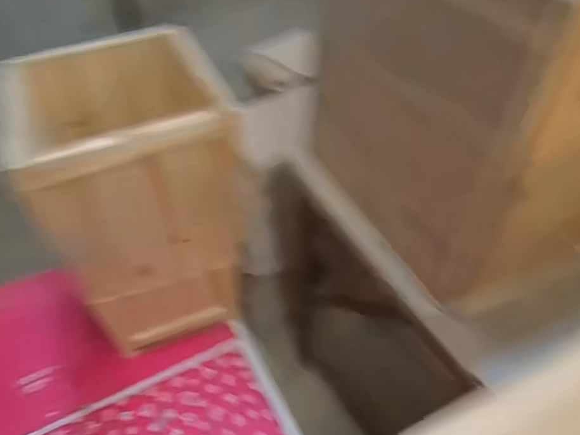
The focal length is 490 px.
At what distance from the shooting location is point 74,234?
58.2 centimetres

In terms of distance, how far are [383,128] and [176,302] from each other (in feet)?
1.342

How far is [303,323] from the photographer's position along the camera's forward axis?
1256mm

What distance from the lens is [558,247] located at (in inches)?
23.30

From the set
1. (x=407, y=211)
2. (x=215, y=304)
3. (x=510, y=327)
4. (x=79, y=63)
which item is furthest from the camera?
(x=215, y=304)

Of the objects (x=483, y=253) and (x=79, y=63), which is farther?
(x=79, y=63)

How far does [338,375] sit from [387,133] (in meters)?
0.806

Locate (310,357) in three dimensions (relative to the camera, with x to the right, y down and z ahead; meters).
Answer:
(0.050, 0.358, 1.248)

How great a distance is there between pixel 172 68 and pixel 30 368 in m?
0.564

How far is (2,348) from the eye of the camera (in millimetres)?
801

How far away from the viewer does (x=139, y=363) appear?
2.959 feet

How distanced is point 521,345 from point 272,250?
0.583 meters

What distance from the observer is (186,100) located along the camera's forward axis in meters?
0.752

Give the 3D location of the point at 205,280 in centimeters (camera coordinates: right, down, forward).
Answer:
(-13.9, 10.3, 78.7)

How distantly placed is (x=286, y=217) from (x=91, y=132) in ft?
1.300

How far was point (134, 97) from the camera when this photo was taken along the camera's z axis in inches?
29.06

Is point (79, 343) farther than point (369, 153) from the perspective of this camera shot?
Yes

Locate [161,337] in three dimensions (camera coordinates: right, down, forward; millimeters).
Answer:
(-214, 201, 798)

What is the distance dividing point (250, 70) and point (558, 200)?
825 mm

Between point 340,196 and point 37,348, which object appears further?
point 37,348

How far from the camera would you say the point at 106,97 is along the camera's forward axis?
0.724 m

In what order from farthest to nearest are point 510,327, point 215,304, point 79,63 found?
1. point 215,304
2. point 79,63
3. point 510,327

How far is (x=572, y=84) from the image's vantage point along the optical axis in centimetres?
39.6
